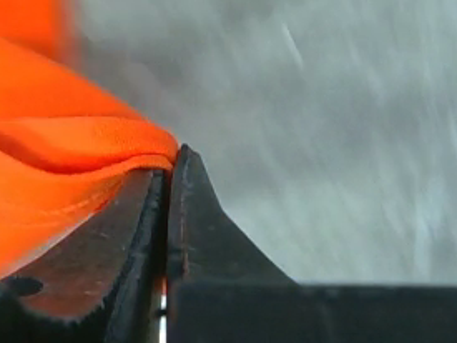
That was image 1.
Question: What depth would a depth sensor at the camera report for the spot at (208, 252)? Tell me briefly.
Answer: Looks like 90 millimetres.

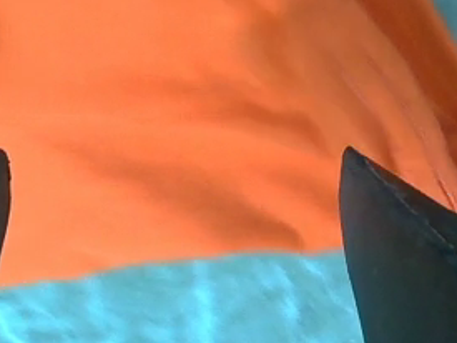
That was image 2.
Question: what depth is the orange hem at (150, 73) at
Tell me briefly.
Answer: Around 216 millimetres.

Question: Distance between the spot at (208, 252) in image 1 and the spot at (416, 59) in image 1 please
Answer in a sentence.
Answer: That's roughly 304 millimetres.

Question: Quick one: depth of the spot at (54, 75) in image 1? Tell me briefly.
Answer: Roughly 366 millimetres.

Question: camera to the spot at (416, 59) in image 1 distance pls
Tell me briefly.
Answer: 365 millimetres from the camera.

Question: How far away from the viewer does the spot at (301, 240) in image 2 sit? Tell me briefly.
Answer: Estimated at 238 millimetres.

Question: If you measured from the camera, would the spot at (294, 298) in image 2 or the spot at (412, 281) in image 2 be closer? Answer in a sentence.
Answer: The spot at (412, 281) in image 2 is the nearer one.

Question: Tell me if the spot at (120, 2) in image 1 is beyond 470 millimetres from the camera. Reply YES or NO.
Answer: NO

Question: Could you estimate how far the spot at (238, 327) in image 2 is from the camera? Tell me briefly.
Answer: 274 millimetres.

